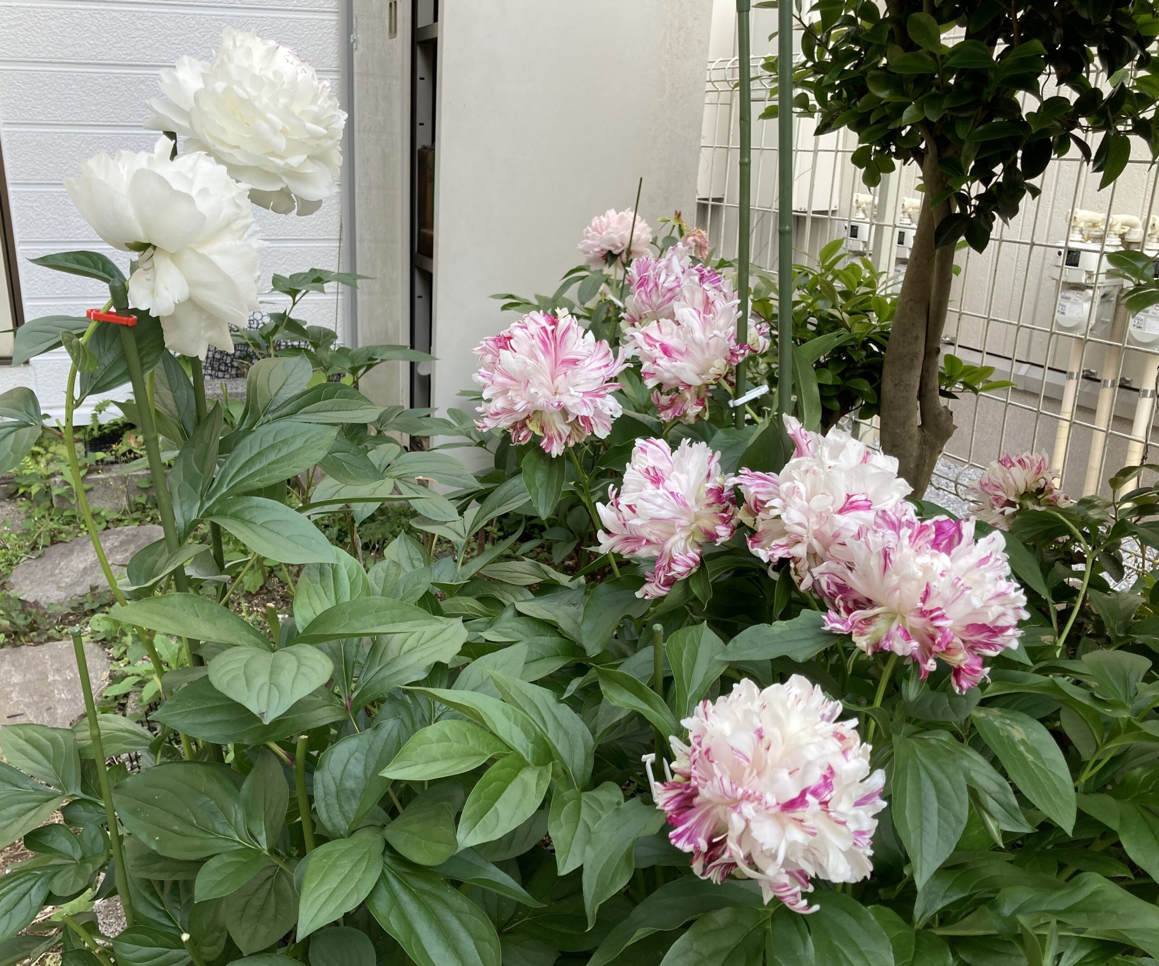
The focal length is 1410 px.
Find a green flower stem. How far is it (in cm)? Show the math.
Pixel: (151, 452)
Edges: (116, 282), (196, 664)
Size in the image = √((196 - 116)² + (664 - 282)²) = 390 px
Physical size ≈ 29.7 cm
Depth = focal length × physical size / size in the image = 1410 × 29.7 / 390 = 107.4 cm
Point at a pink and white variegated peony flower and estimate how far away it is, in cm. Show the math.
Pixel: (774, 790)
Edges: (693, 716), (867, 876)
Size in the image = √((867 - 693)² + (876 - 716)²) = 236 px
Physical size ≈ 15.5 cm
Depth = focal length × physical size / size in the image = 1410 × 15.5 / 236 = 92.6 cm
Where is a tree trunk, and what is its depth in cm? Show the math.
Pixel: (919, 346)
Edges: (916, 492), (933, 148)
Size in the image = √((933 - 916)² + (492 - 148)²) = 344 px
Physical size ≈ 44.1 cm
Depth = focal length × physical size / size in the image = 1410 × 44.1 / 344 = 180.8 cm
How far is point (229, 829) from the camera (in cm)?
105.2
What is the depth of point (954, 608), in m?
0.984
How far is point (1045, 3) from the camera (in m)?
1.526
